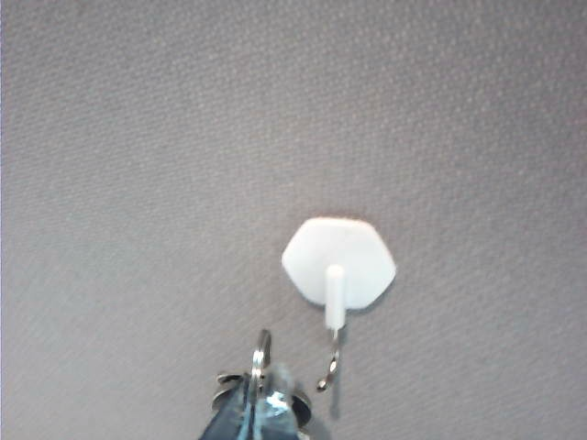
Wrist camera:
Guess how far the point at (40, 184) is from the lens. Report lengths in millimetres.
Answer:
Close to 128mm.
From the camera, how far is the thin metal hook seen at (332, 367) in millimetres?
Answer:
Somewhere near 141mm.
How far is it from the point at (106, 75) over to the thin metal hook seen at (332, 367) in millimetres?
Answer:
Somewhere around 110mm.
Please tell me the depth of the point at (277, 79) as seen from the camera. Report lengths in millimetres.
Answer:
The camera is 96mm from the point at (277, 79).
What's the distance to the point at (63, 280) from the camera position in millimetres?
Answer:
Somewhere near 149mm.
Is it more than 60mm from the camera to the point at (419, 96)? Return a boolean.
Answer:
True
